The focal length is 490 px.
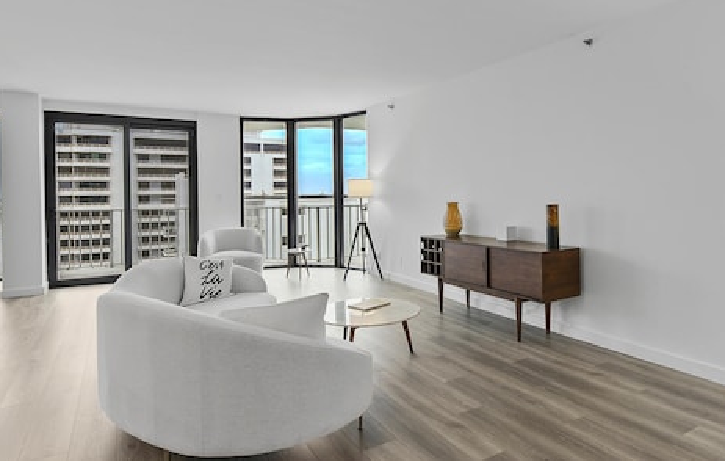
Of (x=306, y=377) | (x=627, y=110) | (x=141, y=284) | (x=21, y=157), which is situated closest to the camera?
(x=306, y=377)

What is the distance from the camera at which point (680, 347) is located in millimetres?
3521

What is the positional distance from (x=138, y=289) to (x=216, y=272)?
92 centimetres

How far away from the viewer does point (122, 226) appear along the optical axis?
7.02 m

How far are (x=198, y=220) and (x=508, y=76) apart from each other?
4820 mm

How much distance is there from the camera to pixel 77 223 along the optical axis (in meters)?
6.86

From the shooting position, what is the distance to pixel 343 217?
8.15 meters

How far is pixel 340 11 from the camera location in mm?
3581

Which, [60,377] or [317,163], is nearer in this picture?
[60,377]

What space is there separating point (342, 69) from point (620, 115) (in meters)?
2.66

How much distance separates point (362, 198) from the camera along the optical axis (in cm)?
753

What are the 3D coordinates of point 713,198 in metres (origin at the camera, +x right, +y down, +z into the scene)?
(2.29, -0.21, 3.33)

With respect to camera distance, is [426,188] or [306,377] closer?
[306,377]

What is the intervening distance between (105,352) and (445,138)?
453 cm

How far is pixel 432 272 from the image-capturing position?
536cm

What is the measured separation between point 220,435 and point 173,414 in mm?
211

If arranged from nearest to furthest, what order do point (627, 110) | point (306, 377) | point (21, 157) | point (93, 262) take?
point (306, 377)
point (627, 110)
point (21, 157)
point (93, 262)

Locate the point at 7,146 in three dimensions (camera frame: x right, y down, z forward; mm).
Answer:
(-4355, -1023, 5907)

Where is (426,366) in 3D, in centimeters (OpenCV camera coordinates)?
(46, 98, 352)

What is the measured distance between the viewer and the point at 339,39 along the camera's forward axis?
13.8 ft

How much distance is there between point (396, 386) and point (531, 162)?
2613 mm

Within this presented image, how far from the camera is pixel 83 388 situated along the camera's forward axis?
3073 millimetres

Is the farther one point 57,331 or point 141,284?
point 57,331
